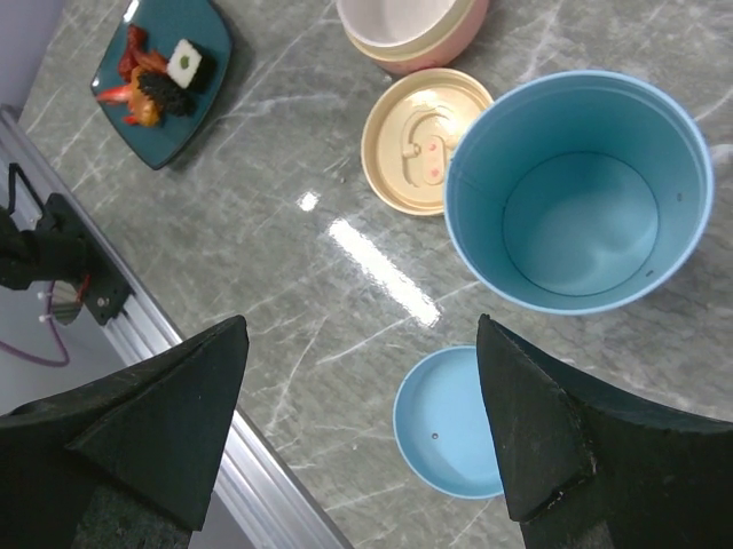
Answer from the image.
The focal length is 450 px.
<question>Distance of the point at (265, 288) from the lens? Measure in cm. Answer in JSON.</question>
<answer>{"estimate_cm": 45.6}</answer>
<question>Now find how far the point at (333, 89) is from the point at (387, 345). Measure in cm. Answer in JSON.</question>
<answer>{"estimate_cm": 24.2}</answer>
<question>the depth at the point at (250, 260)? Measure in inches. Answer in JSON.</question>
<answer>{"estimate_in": 18.3}</answer>
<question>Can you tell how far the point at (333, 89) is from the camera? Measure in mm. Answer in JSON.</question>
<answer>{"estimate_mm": 419}</answer>
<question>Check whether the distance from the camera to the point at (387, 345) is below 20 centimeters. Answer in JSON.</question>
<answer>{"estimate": false}</answer>
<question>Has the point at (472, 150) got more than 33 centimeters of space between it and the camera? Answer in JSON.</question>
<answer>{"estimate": false}</answer>
